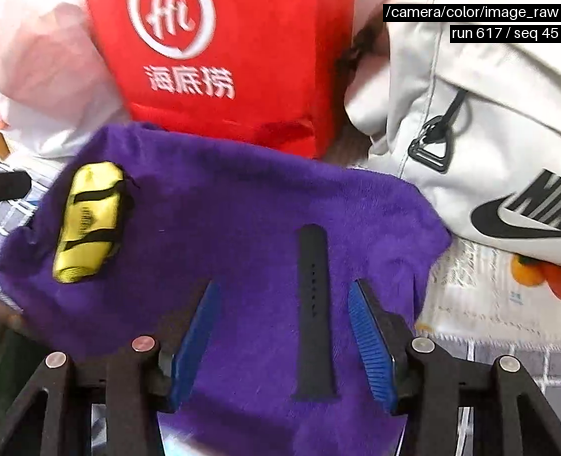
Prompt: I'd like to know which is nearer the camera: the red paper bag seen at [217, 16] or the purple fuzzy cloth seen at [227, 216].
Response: The red paper bag

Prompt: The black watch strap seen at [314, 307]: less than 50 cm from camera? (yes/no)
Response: Yes

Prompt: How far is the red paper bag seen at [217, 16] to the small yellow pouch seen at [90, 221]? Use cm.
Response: About 19 cm

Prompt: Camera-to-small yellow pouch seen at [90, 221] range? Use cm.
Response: About 23 cm

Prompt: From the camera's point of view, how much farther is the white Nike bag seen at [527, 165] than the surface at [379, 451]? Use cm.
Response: About 3 cm

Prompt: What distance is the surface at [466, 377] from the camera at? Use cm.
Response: About 7 cm

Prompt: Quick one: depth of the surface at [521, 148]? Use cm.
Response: About 15 cm

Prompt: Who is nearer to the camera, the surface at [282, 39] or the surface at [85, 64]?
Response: The surface at [282, 39]

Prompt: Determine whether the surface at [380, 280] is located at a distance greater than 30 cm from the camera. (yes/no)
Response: No

